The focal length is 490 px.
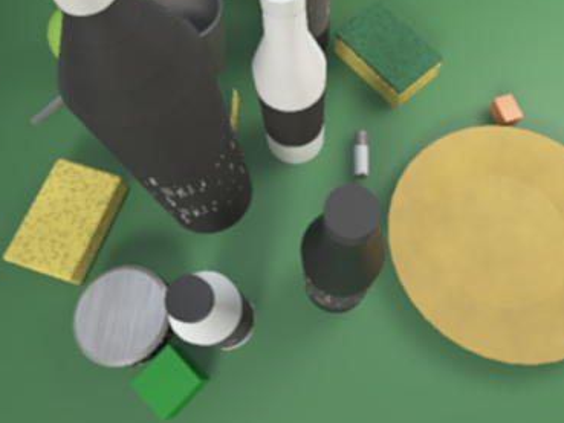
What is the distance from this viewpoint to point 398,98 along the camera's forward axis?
1.672ft

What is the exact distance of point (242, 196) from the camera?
18.42 inches

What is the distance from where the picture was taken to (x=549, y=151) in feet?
1.591

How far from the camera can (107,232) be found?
0.507 m

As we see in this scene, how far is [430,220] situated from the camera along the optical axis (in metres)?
0.485

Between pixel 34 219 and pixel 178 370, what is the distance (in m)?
0.201

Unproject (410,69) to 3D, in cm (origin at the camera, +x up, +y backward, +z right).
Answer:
(15.1, -50.3, 13.6)

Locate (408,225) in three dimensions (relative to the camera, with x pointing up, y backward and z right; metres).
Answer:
(-0.013, -0.477, 0.124)

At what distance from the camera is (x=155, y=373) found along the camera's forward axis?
429 millimetres

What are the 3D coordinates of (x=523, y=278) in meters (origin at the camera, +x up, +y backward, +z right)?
(-0.064, -0.465, 0.231)

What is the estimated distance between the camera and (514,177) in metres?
0.493

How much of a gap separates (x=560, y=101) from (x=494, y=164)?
117mm

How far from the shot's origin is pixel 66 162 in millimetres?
501

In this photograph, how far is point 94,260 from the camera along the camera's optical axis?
1.636 feet
